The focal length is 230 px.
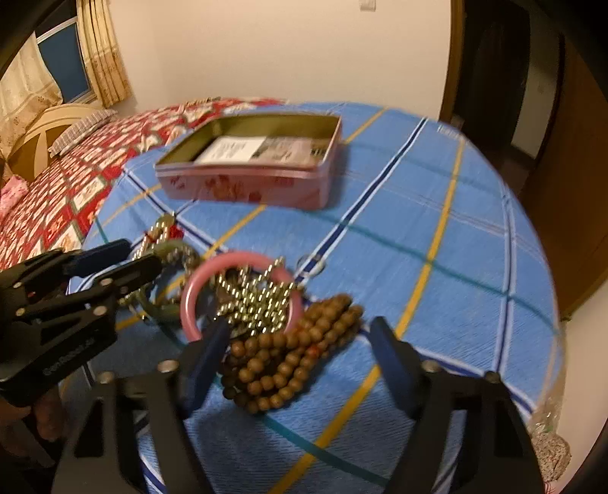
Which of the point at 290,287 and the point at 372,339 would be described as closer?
the point at 372,339

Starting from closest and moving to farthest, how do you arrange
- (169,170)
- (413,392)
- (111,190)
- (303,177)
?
1. (413,392)
2. (303,177)
3. (169,170)
4. (111,190)

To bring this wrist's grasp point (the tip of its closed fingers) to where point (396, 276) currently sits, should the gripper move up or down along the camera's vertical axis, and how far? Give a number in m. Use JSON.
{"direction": "up", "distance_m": 0.024}

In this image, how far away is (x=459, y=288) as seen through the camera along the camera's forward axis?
144 mm

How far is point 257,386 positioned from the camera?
0.320ft

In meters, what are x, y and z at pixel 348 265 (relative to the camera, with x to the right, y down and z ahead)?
(0.038, 0.005, 0.169)

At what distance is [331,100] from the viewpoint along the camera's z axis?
3.884 feet

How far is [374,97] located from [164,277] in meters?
1.40

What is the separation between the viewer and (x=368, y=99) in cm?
107.3

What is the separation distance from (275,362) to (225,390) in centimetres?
3.0

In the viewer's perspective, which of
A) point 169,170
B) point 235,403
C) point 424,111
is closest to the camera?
point 235,403

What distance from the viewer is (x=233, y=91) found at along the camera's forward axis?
1.41 m

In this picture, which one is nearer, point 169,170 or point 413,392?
point 413,392

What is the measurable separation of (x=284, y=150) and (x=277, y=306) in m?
0.23

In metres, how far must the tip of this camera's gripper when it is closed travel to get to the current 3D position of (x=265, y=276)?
0.04

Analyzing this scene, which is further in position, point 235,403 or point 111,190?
point 111,190

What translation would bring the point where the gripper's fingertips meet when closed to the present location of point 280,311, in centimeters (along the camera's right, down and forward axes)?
(-1.1, -0.5, 1.0)

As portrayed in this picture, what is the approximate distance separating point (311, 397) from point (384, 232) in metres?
0.14

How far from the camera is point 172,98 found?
1.68 meters

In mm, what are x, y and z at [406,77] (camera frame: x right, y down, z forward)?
(585, -965, 852)

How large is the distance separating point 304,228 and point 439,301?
0.400 ft

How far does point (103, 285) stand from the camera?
95 millimetres

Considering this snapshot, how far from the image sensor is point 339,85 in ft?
3.55

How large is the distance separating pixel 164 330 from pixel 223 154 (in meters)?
0.25

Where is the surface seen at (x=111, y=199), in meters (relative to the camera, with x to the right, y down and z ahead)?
(-0.265, -0.085, 0.246)

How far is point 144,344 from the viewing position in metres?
0.13

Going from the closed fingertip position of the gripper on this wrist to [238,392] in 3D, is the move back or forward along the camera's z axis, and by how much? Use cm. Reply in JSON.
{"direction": "back", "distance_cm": 2.9}
